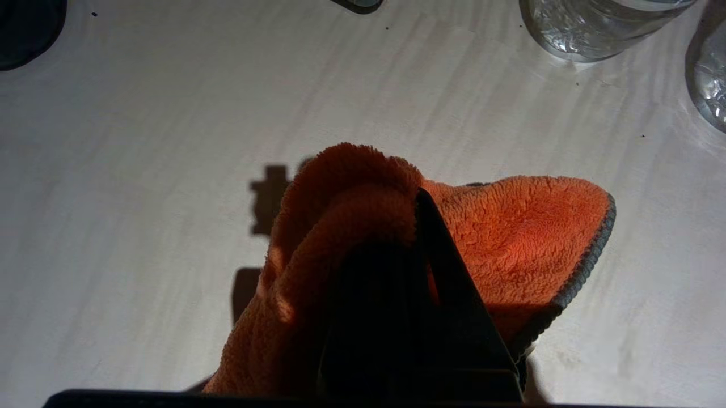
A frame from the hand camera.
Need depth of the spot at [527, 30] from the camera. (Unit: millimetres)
Seen from the camera, the spot at [527, 30] lies at a depth of 185mm.
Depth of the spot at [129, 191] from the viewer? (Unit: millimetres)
In camera coordinates, the spot at [129, 191] has a depth of 168mm.
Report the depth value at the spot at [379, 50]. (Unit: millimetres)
The distance from the camera to the spot at [379, 50] comes out to 180mm.
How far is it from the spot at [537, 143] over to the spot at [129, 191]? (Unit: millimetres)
Straight-line distance, the spot at [537, 143] to the spot at [129, 191]: 193mm.
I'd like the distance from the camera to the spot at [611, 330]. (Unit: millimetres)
From the viewpoint of this photo, the spot at [611, 330] is 170mm away.
